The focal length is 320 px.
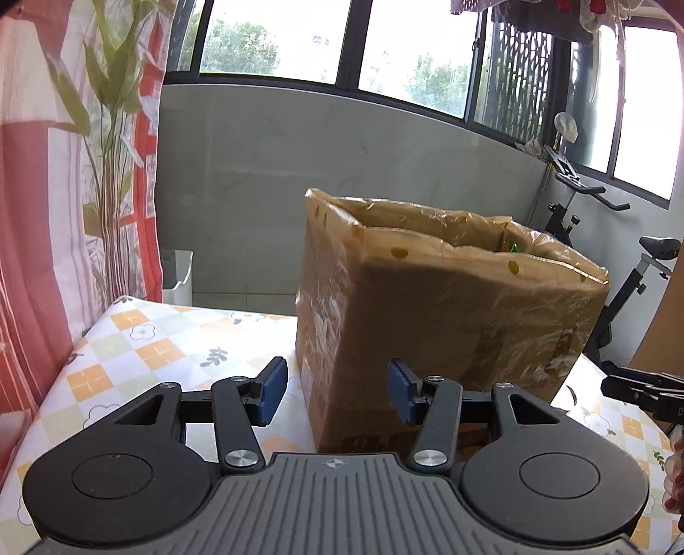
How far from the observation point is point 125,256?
0.530m

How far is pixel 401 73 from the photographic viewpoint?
4.464ft

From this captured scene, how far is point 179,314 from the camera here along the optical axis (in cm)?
46.7

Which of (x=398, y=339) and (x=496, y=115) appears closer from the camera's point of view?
(x=398, y=339)

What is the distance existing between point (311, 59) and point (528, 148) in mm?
1396

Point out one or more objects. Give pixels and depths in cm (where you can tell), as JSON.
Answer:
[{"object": "exercise bike", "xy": [622, 297]}, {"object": "checked floral cloth", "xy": [141, 346], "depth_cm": 37.6}, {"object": "brown cardboard box", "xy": [445, 316], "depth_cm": 20.7}, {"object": "white bin", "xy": [178, 277]}]

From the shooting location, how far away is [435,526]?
0.041 metres

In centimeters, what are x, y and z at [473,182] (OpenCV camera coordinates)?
(76.1, -59.4, 159.1)

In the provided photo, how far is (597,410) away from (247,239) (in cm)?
142.5

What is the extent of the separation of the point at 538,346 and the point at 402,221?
0.214m

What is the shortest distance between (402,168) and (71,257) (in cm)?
143.0

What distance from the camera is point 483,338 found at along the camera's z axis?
0.734 feet

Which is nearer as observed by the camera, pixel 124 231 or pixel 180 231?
pixel 124 231

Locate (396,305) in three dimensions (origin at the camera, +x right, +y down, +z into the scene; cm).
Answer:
(3.8, 1.0, 19.8)

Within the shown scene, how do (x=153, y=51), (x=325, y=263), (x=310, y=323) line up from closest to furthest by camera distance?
1. (x=325, y=263)
2. (x=310, y=323)
3. (x=153, y=51)

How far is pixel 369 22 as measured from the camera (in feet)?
3.899

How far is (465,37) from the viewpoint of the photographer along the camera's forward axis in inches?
51.09

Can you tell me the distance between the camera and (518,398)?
0.271ft
